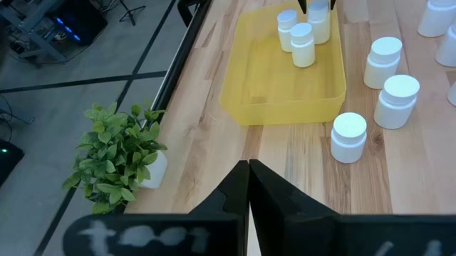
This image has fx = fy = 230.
Quick question: the white pill bottle at x=439, y=15 or the yellow basket at x=278, y=93, which is closer to the gripper's fingertips?
1. the white pill bottle
2. the yellow basket
=> 2. the yellow basket
Does the small plant at x=121, y=145 have to be shifted right or left in the frame to come in line with the gripper?
1. left
2. right
=> 2. right
With the white pill bottle at x=439, y=15 as the fixed target, is the small plant at x=121, y=145 moved down or up in the image?
1. up
2. down
=> 1. up
